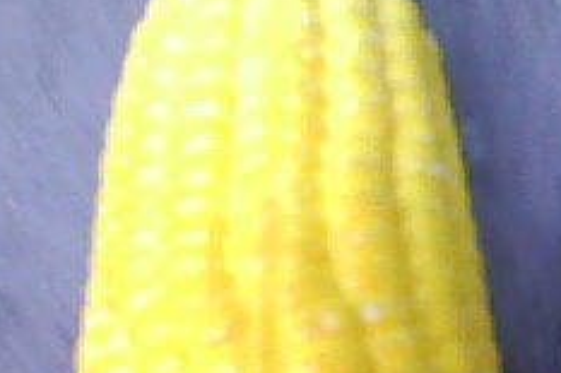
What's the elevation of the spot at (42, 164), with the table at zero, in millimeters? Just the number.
0
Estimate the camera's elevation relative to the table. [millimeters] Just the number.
186
